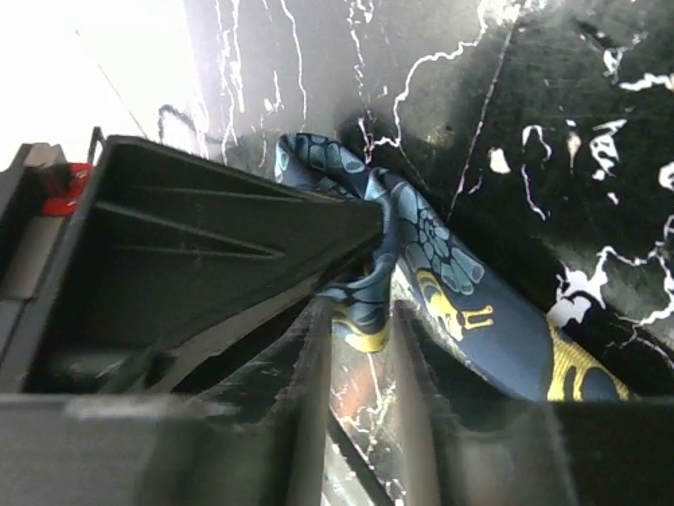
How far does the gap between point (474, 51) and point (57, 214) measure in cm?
11.2

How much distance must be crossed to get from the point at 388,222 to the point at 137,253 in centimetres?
7.2

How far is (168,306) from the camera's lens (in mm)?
131

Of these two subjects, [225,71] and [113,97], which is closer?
[225,71]

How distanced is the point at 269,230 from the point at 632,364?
98 mm

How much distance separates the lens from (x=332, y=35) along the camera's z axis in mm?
169

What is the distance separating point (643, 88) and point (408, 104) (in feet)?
0.231

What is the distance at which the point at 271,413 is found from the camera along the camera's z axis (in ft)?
0.233

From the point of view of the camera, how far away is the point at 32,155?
5.34 inches

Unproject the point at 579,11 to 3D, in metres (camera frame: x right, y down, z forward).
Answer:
(0.046, -0.046, 0.095)

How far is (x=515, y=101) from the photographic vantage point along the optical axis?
11.7cm

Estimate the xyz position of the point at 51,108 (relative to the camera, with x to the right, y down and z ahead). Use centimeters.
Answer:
(-39.7, -20.2, 74.7)

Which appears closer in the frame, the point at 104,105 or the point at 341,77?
the point at 341,77

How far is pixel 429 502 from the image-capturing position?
0.058 m

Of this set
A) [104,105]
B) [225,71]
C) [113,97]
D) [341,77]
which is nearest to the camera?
[341,77]

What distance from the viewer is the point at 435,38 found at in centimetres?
13.0

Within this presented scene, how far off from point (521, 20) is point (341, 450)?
1.065 ft

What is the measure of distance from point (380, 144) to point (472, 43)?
56 mm

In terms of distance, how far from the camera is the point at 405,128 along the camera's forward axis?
156 millimetres

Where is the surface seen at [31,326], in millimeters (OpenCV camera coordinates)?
(-62, 15, 110)

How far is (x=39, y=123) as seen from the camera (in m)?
0.752

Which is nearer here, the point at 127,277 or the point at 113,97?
the point at 127,277

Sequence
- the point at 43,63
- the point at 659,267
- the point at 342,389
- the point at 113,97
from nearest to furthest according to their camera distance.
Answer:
the point at 659,267, the point at 342,389, the point at 113,97, the point at 43,63
